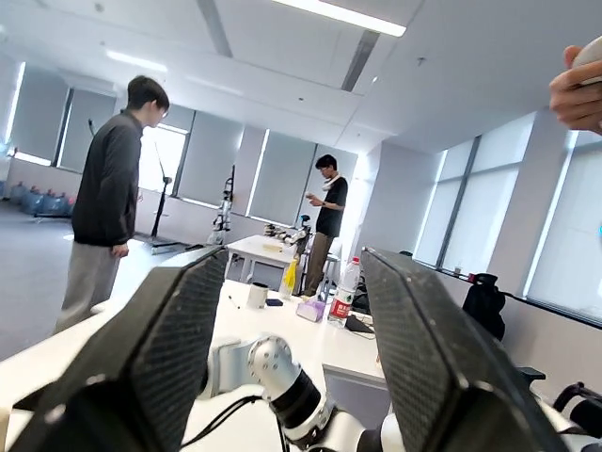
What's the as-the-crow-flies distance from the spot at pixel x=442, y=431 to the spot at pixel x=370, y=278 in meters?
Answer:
Around 0.042 m.
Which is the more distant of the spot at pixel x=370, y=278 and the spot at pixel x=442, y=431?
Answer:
The spot at pixel x=370, y=278.
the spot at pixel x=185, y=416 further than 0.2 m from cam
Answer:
No.
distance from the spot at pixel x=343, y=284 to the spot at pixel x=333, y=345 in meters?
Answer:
Around 0.277 m.
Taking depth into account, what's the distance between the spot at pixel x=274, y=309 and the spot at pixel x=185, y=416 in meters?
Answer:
Around 1.211 m.
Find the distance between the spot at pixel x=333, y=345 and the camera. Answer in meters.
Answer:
Around 1.029 m.
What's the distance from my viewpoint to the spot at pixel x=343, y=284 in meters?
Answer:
Around 1.221 m.
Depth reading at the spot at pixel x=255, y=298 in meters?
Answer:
Around 1.215 m.
